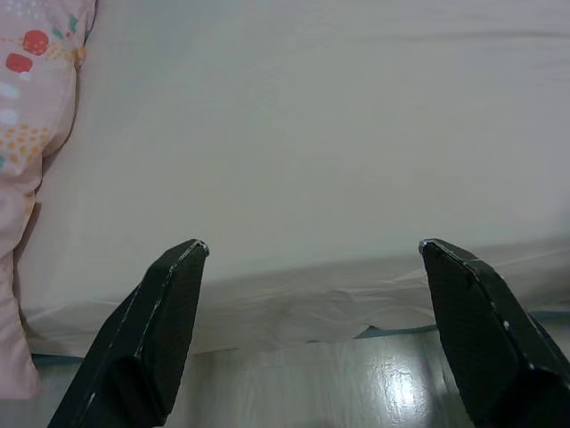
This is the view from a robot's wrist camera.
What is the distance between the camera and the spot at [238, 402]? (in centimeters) It's roughly 70.8 cm from the lens.
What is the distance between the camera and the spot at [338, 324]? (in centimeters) It's roughly 41.7 cm from the lens.
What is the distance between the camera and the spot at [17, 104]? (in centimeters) It's roughly 40.8 cm from the lens.
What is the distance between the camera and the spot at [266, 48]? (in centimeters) It's roughly 43.9 cm from the lens.
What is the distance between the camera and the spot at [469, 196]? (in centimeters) It's roughly 32.7 cm from the lens.
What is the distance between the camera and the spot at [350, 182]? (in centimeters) It's roughly 35.1 cm from the lens.
